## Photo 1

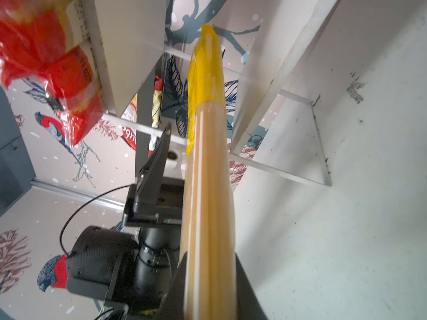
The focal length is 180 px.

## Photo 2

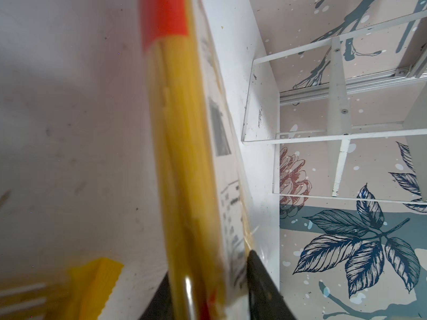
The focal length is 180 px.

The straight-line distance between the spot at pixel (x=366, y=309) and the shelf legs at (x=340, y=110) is 617 millimetres.
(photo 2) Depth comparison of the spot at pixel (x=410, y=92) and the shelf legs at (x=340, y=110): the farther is the spot at pixel (x=410, y=92).
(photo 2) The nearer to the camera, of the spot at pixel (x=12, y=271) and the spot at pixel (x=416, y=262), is the spot at pixel (x=12, y=271).
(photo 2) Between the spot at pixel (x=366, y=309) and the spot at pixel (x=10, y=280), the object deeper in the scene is the spot at pixel (x=366, y=309).
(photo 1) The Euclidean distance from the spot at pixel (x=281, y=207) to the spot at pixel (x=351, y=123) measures 200 millimetres.
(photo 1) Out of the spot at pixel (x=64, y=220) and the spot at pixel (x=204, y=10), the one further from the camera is the spot at pixel (x=64, y=220).
